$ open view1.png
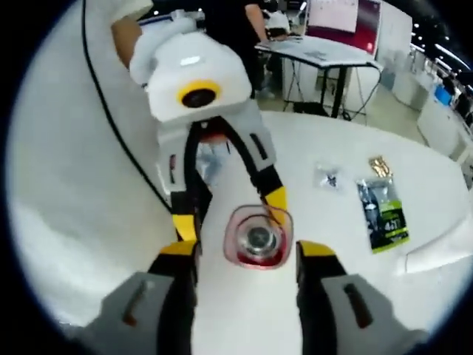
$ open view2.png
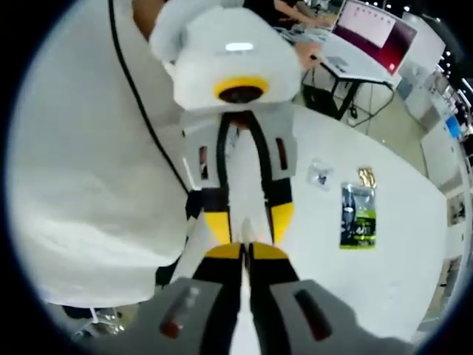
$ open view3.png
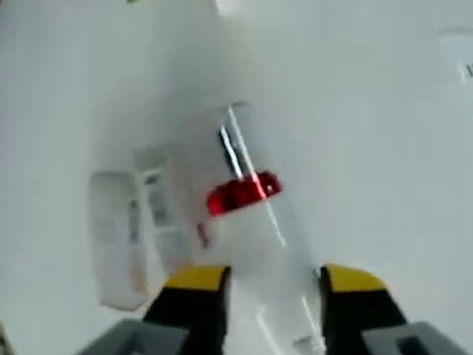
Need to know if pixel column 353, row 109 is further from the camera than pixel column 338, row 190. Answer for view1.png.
Yes.
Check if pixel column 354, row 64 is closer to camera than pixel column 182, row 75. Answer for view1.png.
No.
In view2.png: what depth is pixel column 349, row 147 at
~37.2 cm.
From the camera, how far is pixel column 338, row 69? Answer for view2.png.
~25.7 cm.
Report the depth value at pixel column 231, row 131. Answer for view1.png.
~13.8 cm.
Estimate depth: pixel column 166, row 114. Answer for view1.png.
~9.4 cm.
